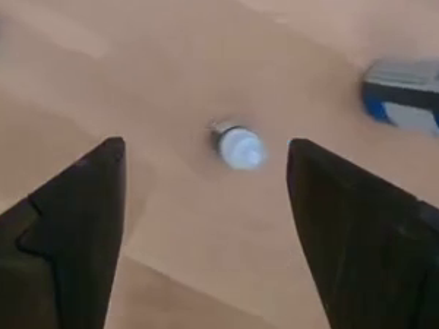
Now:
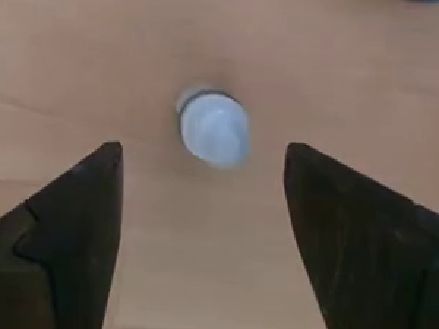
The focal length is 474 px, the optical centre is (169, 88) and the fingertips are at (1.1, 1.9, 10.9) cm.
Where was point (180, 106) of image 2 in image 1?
[223, 129]
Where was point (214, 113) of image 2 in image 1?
[248, 139]
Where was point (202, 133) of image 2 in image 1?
[238, 147]
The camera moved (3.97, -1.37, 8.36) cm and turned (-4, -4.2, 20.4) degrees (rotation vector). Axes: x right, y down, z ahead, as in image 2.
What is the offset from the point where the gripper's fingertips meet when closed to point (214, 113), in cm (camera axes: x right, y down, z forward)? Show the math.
Same point in image 1: (248, 139)
Lens distortion: small
Without the rotation = (248, 139) rotated by (4, 4.2, -20.4) degrees = (290, 70)
Shift in x = 290 - 214 = 76 px
Pixels from centre = 290 - 169 = 121 px
Depth = (focal length · move right - pixels from centre · move ahead) / shift = (474 · 3.97 - 121 · 8.36) / 76 = (1881.78 - 1011.56) / 76 = 870.22 / 76 = 11.5 cm
Right of the camera = (x - centre x) · depth / focal length = (214 - 169) · 11.5 / 474 = 1.1 cm
Down from the camera = (y - centre y) · depth / focal length = (113 - 88) · 11.5 / 474 = 0.6 cm
From the fingertips = (right, down, depth) - fingertips = (1.1, 0.6, 11.5) - (1.1, 1.9, 10.9) = (0.0, -1.3, 0.6) cm
If I closed now, would that point be between the fingertips? maybe
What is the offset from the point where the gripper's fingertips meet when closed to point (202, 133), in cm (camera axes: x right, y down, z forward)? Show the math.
Same point in image 1: (238, 147)
Lens distortion: small
Without the rotation = (238, 147) rotated by (4, 4.2, -20.4) degrees = (283, 81)
Shift in x = 283 - 202 = 81 px
Pixels from centre = 283 - 169 = 114 px
Depth = (focal length · move right - pixels from centre · move ahead) / shift = (474 · 3.97 - 114 · 8.36) / 81 = (1881.78 - 953.04) / 81 = 928.74 / 81 = 11.5 cm
Right of the camera = (x - centre x) · depth / focal length = (202 - 169) · 11.5 / 474 = 0.8 cm
Down from the camera = (y - centre y) · depth / focal length = (133 - 88) · 11.5 / 474 = 1.1 cm
From the fingertips = (right, down, depth) - fingertips = (0.8, 1.1, 11.5) - (1.1, 1.9, 10.9) = (-0.3, -0.8, 0.6) cm
If I closed now, would that point be between the fingertips? maybe
